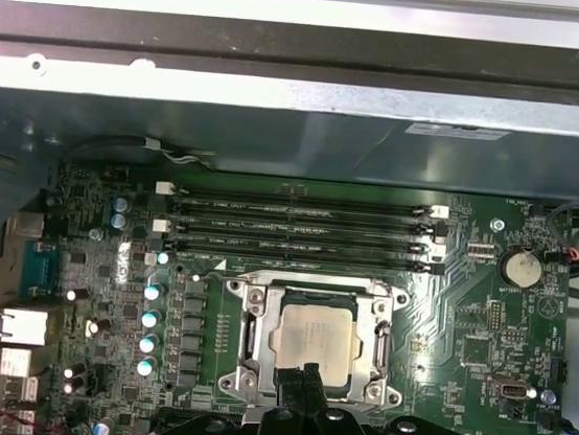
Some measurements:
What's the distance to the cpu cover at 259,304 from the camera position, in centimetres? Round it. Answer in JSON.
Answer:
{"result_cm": 23}
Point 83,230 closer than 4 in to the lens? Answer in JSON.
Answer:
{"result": false}
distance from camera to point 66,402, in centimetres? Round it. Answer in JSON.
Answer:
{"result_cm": 22}
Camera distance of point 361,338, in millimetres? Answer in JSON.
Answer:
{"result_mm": 226}
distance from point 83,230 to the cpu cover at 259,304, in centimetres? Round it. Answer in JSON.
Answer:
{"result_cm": 11}
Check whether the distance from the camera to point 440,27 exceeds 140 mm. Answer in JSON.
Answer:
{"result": true}
